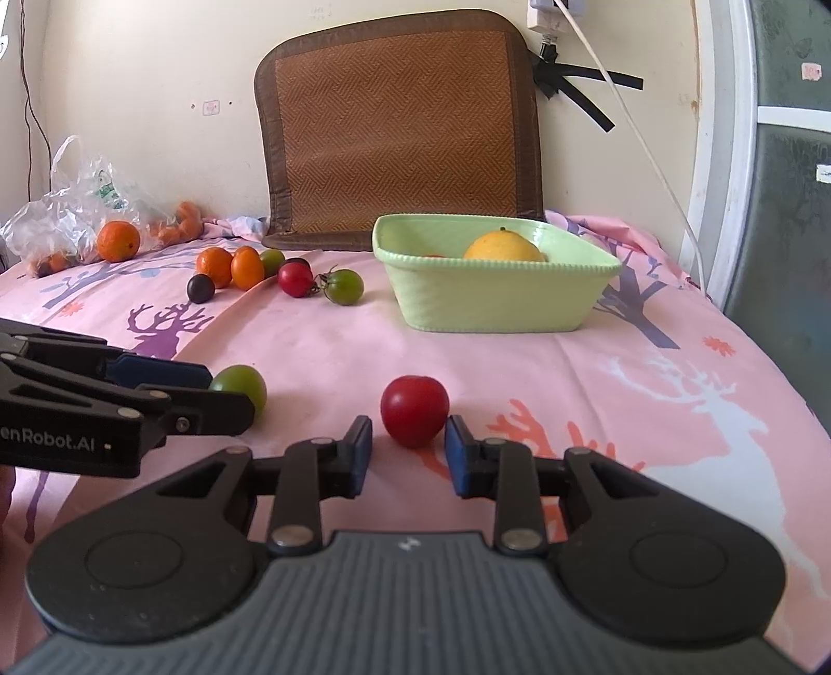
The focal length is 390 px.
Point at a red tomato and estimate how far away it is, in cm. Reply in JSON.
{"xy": [414, 410], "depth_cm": 14.3}
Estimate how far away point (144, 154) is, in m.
0.54
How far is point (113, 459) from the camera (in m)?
0.08
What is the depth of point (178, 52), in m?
0.45
